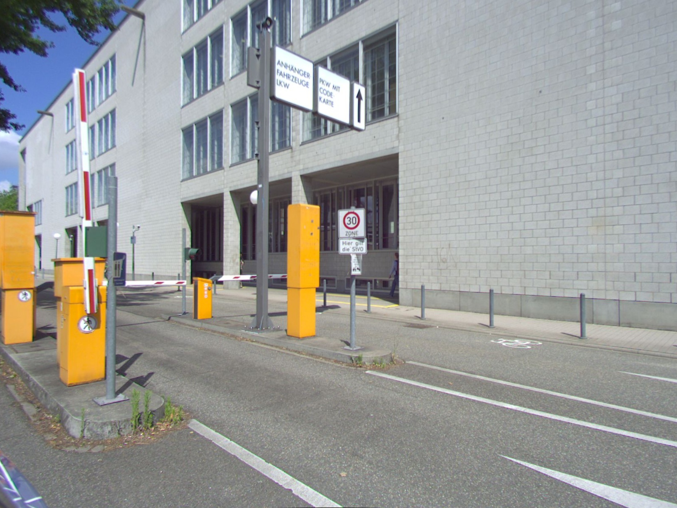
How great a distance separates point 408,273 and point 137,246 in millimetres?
22744

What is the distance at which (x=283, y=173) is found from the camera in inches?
691

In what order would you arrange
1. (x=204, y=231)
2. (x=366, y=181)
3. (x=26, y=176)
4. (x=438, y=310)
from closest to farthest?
(x=438, y=310) → (x=366, y=181) → (x=204, y=231) → (x=26, y=176)

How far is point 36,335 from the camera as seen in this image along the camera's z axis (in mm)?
6838

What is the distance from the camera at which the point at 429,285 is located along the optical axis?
12577mm

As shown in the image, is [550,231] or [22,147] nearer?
[550,231]

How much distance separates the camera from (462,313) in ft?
35.6

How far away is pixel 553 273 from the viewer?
10.2 metres

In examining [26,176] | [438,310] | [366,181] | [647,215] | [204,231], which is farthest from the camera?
[26,176]

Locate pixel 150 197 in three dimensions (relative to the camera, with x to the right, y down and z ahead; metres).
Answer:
(-12.31, -3.60, 27.47)

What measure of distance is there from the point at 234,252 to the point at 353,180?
6942mm

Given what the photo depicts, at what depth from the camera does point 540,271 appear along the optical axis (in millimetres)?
10342

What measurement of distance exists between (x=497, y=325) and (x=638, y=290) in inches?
119

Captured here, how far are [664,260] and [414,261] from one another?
19.9 ft

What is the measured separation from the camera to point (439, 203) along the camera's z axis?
12.4 metres

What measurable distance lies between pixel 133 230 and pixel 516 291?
26.7 m

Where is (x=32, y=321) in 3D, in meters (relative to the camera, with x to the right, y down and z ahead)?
(-5.12, 1.09, 7.01)

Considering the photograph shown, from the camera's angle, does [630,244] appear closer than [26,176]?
Yes

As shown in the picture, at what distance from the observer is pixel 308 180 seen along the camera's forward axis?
17165 mm

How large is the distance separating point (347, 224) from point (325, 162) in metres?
9.94

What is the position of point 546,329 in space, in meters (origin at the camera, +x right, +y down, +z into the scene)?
(4.18, 1.47, 8.55)

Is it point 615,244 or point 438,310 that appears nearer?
point 615,244

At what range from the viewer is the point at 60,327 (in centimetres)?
839
